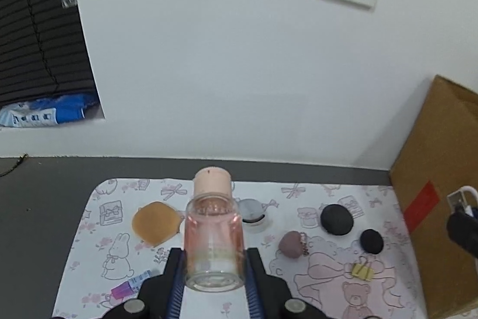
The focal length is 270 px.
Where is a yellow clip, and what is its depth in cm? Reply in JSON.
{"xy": [361, 270], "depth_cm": 30.7}
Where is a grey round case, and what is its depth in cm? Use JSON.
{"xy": [251, 210], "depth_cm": 36.8}
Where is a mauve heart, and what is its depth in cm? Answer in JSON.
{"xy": [291, 245], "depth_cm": 32.8}
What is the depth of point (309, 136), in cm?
40.6
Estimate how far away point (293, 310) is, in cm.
7.4
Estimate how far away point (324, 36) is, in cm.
27.9
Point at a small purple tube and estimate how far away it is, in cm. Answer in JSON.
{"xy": [129, 285], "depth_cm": 29.2}
